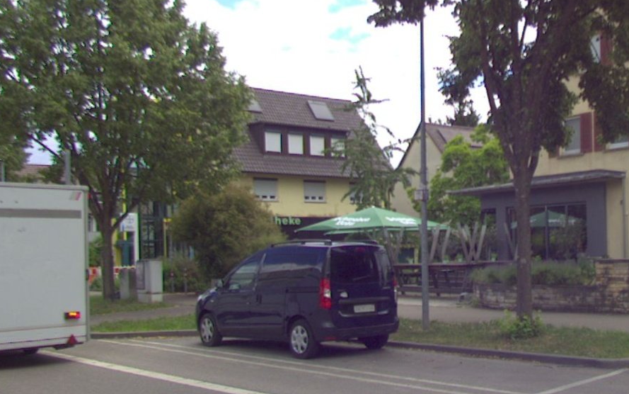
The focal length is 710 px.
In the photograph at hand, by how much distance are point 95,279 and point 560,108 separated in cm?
875

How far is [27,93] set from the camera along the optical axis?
20451 mm

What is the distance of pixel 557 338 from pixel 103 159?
588 inches

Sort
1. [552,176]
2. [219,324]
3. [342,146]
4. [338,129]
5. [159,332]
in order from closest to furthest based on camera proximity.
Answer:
[219,324] < [159,332] < [552,176] < [342,146] < [338,129]

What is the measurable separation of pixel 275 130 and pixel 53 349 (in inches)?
1290

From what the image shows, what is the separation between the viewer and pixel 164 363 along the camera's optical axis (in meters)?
11.4

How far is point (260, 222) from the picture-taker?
27.2 metres

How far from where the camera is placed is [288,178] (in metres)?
43.2

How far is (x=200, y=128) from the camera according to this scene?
2298 centimetres

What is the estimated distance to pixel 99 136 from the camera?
2255 centimetres

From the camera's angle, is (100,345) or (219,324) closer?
(100,345)

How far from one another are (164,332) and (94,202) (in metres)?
5.17

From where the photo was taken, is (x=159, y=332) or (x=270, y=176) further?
(x=270, y=176)

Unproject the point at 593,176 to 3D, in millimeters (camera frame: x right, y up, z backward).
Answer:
(9117, 703, -22077)

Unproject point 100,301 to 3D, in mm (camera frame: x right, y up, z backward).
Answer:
(-3244, -1587, -11609)

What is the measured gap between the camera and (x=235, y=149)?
22.7m

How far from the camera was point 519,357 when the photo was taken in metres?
9.86

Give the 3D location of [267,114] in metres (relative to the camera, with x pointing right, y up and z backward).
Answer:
(-2.81, 5.04, -46.64)

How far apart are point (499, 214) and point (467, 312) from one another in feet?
35.4

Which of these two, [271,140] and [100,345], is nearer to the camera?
[100,345]

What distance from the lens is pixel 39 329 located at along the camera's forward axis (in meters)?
11.1

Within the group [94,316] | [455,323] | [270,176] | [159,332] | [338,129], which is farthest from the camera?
[338,129]

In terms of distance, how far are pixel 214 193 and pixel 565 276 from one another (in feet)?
39.1
